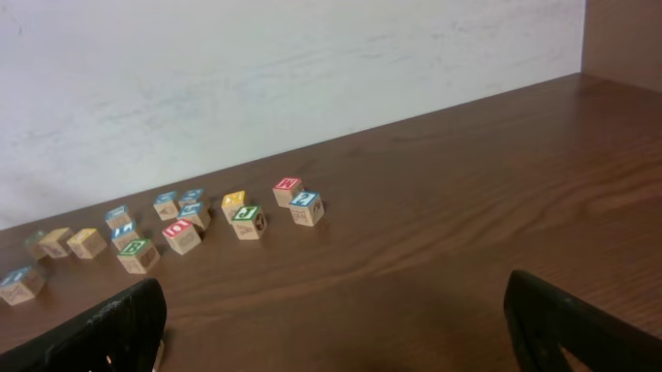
1. Give me the direct distance from the surface at (513, 112) to the surface at (615, 23).
Roughly 21.9 centimeters.
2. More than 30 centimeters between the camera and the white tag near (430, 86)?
White tag not found.
3. How far off is the white wall near (290, 71) from whoever took this picture?
Roughly 56.3 centimeters.
4. What distance is there between the surface at (468, 198) and the surface at (382, 42)?
Roughly 31.8 centimeters.
